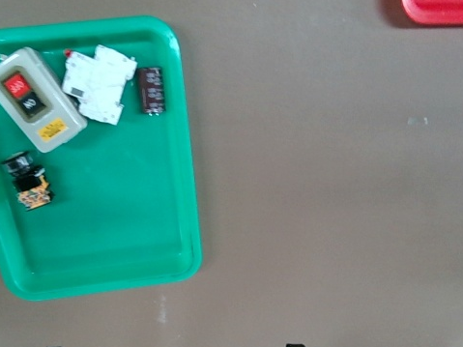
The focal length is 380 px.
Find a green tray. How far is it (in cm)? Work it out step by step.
Pixel: (118, 228)
Edge pixels: (51, 26), (83, 293)
Size in the image = √((83 - 51)² + (293 - 26)²) = 269 px
Physical size ≈ 33.1 cm
Depth = focal length × physical size / size in the image = 380 × 33.1 / 269 = 46.8 cm
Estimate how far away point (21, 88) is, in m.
0.383
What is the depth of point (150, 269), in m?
0.524
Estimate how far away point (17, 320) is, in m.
0.548
